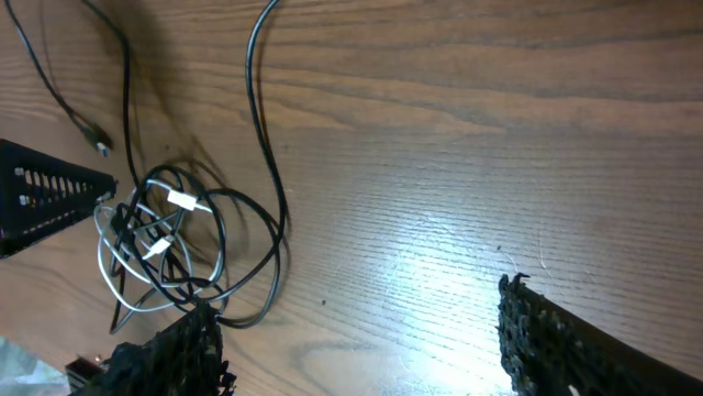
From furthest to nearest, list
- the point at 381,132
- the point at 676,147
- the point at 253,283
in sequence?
the point at 253,283
the point at 381,132
the point at 676,147

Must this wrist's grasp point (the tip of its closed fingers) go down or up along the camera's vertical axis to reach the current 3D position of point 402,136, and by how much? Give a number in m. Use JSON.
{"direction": "up", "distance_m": 0.075}

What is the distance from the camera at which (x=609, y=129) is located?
0.190 meters

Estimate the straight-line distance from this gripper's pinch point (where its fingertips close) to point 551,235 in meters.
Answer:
0.173

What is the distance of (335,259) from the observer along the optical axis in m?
0.294

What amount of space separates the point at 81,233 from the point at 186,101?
295 mm

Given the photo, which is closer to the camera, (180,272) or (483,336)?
(483,336)

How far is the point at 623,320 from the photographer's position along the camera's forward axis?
207mm

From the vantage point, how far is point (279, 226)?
0.307 metres

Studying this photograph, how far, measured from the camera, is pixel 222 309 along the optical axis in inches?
14.81

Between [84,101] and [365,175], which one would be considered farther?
[84,101]

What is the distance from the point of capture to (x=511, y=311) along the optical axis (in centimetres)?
8.8

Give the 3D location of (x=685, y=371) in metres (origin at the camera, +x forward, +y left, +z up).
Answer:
(0.199, -0.190, -0.098)

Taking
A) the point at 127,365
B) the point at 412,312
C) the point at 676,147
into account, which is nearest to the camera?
the point at 127,365

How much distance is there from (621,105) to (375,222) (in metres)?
0.163

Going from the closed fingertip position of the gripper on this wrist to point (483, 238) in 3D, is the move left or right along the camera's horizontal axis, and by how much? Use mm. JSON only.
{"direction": "right", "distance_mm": 90}

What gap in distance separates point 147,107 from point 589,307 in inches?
16.11

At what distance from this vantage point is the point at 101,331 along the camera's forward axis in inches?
20.65

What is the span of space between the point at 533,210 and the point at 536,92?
69 millimetres

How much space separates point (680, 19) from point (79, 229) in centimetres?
62.5

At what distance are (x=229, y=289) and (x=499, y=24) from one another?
30.7 cm

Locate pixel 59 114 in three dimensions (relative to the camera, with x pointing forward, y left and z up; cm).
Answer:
(43.8, 35.8, 10.1)

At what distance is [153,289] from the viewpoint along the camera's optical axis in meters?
0.427

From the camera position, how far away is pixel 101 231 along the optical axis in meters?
0.422

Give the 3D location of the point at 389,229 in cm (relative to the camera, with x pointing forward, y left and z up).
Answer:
(26.5, -3.1, -2.4)

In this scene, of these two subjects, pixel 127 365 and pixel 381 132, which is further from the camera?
pixel 381 132

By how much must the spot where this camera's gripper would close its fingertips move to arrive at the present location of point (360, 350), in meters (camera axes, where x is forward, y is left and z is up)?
(0.209, -0.011, -0.097)
